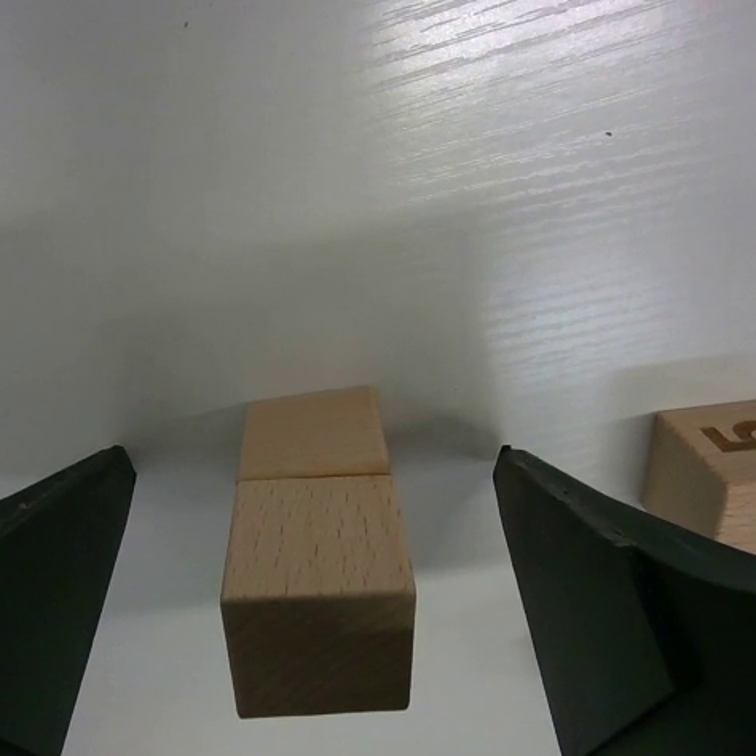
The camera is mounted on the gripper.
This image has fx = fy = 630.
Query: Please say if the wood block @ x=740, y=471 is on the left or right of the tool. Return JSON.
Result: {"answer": "right"}
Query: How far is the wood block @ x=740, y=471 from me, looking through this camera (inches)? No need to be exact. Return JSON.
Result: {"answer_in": 5}
